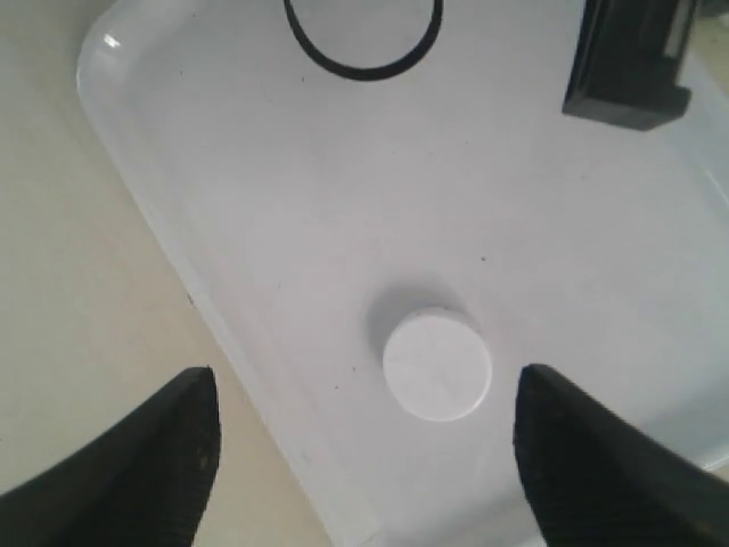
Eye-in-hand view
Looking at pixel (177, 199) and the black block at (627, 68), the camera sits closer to the black block at (627, 68).
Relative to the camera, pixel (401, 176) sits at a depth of 0.23 m.
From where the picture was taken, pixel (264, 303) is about 0.24 m away.
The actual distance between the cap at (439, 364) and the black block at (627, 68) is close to 0.13 m.
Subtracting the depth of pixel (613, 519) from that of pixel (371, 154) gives 0.15 m.
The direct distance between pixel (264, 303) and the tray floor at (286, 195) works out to 0.05 m.
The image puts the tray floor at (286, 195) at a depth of 0.24 m.
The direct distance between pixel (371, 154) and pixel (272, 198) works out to 0.05 m.
